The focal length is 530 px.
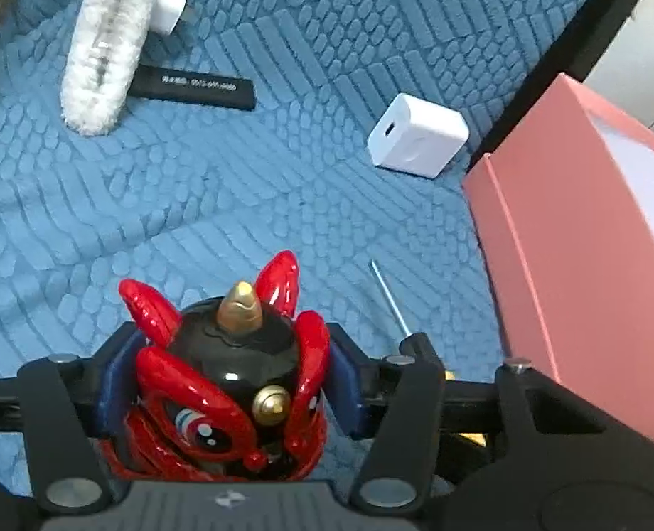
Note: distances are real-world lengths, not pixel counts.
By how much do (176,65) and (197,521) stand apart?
12.76 inches

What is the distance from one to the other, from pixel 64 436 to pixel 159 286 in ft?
0.568

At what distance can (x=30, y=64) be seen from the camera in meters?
0.269

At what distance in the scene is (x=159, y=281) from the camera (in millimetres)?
239

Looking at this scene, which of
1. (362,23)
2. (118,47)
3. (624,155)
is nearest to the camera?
(118,47)

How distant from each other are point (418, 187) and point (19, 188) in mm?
265

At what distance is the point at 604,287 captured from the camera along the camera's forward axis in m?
0.271

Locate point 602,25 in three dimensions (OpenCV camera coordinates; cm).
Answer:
(20.6, -16.1, 31.5)

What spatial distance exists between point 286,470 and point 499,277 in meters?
0.261

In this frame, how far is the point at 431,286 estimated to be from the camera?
1.077 feet

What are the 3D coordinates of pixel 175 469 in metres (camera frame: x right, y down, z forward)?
(-0.037, 0.054, 0.127)

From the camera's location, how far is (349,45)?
336 millimetres

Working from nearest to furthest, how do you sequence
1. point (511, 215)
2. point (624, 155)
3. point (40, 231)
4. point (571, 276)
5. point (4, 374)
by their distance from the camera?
point (4, 374) → point (40, 231) → point (571, 276) → point (511, 215) → point (624, 155)

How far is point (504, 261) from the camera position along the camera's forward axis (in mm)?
352

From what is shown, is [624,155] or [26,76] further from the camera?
[624,155]

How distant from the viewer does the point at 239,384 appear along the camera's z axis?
0.121 m

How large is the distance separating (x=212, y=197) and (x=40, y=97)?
0.389ft

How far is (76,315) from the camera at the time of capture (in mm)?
209

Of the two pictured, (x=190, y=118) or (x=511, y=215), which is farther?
(x=511, y=215)

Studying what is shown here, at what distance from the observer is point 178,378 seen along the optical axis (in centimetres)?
11.7

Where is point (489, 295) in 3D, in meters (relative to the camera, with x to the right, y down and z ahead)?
(0.111, 0.022, 0.350)

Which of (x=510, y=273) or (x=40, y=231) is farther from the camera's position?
(x=510, y=273)

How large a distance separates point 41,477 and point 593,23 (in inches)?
15.63
